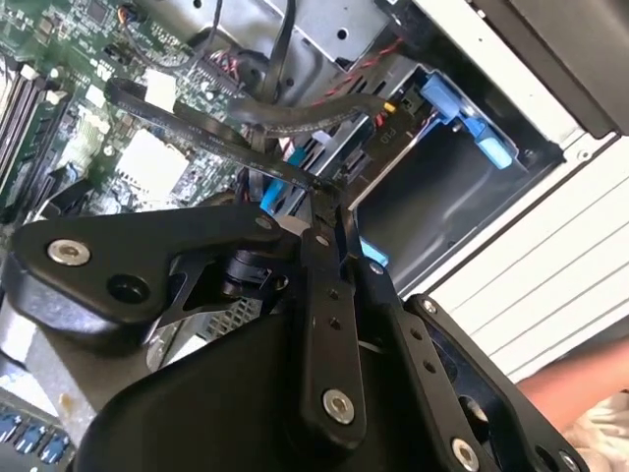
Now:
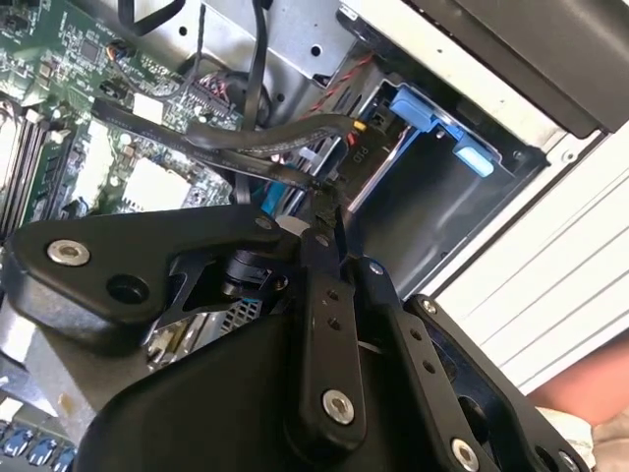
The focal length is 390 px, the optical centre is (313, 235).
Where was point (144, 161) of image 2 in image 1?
[143, 133]
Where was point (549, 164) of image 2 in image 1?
[565, 161]
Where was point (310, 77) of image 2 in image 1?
[332, 60]
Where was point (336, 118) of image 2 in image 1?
[369, 98]
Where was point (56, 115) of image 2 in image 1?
[53, 74]
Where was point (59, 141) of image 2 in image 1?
[54, 102]
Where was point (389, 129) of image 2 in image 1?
[416, 114]
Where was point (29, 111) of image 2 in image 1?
[25, 67]
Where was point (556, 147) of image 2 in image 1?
[574, 144]
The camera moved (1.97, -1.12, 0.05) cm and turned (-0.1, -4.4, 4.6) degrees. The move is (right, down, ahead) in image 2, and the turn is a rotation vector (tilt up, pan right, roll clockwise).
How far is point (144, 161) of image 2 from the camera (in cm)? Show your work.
Same point in image 1: (143, 133)
Lens distortion: small
With the camera's turn undone = (143, 133) rotated by (0.1, 4.4, -4.6) degrees = (170, 148)
Parallax in x = 170 - 144 = 26 px
Pixels from centre = 170 - 313 = -143 px
Depth = (focal length * move right - pixels from centre * move ahead) / parallax = (390 * 1.97 - (-143) * 0.05) / 26 = (768.3 - (-7.15)) / 26 = 775.45 / 26 = 29.8 cm
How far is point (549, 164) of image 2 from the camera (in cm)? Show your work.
Same point in image 1: (565, 161)
Lens distortion: small
With the camera's turn undone = (565, 161) rotated by (0.1, 4.4, -4.6) degrees = (603, 134)
Parallax in x = 603 - 549 = 54 px
Pixels from centre = 603 - 313 = 290 px
Depth = (focal length * move right - pixels from centre * move ahead) / parallax = (390 * 1.97 - 290 * 0.05) / 54 = (768.3 - 14.5) / 54 = 753.8 / 54 = 14.0 cm
